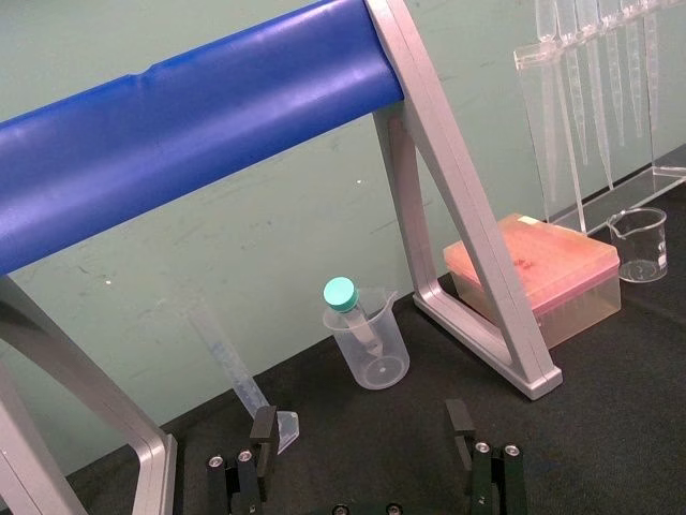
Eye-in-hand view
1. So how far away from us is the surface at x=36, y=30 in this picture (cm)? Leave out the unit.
51.8
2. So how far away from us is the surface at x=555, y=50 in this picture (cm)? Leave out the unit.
26.6
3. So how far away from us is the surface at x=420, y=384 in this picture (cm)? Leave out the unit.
33.1
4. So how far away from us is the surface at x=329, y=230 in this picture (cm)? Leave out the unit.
69.6
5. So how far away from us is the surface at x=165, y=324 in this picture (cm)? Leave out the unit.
68.4
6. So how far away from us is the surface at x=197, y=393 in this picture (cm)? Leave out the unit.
74.2
